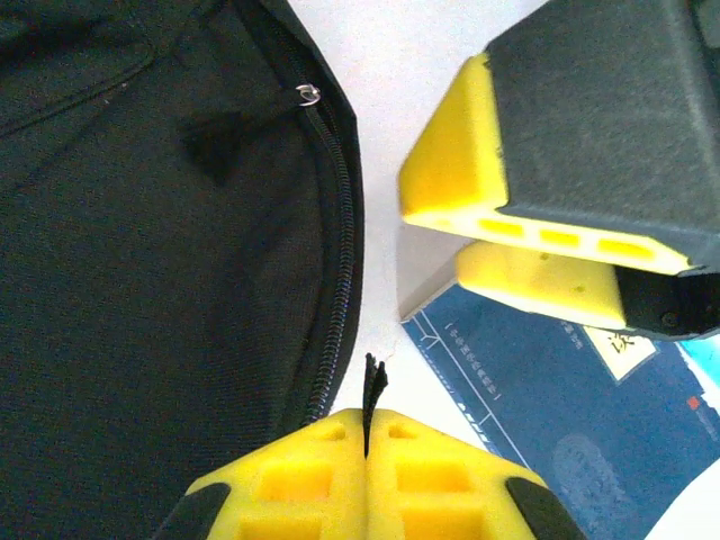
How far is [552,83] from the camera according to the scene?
8.0 cm

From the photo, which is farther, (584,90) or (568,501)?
(568,501)

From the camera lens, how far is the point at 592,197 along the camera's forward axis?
0.238 ft

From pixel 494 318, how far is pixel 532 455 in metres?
0.08

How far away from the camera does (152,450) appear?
0.580 feet

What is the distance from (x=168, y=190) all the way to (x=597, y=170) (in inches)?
6.33

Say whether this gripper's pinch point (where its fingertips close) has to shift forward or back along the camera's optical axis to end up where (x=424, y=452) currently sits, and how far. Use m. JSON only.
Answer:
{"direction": "back", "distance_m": 0.022}

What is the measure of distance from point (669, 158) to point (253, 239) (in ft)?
0.50

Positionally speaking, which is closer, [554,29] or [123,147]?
[554,29]

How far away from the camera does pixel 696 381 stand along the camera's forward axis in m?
0.28

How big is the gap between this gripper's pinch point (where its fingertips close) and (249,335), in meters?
0.10

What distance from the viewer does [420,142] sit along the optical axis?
10.5cm

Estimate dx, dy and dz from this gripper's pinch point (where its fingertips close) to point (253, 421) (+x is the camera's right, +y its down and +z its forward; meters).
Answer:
(-0.045, 0.027, 0.086)

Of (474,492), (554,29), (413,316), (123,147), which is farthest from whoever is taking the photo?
(413,316)

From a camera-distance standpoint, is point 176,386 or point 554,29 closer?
point 554,29

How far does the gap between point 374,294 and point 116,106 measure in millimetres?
143

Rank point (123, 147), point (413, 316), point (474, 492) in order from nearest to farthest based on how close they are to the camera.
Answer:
point (474, 492)
point (123, 147)
point (413, 316)

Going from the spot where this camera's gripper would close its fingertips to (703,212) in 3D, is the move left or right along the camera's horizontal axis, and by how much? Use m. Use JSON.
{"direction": "right", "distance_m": 0.050}

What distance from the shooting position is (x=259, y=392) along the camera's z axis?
0.18 metres

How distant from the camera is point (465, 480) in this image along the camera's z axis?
0.07 metres

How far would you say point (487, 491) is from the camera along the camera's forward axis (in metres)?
0.06

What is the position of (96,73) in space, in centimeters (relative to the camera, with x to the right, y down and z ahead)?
(-10.5, -7.8, 17.4)

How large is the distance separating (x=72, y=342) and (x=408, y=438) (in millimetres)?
151

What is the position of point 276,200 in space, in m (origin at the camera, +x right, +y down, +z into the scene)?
(-0.037, -0.030, 0.191)

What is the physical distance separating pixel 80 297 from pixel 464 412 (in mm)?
188

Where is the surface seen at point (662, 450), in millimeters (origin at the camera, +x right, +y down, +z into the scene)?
(183, 110, 266)

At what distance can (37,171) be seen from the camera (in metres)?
0.16
